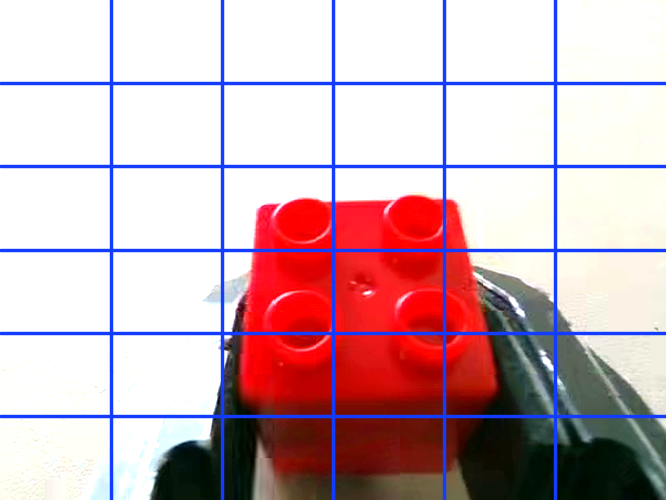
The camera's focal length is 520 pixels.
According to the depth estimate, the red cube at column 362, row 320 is 67 mm from the camera.
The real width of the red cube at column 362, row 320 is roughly 31 mm.
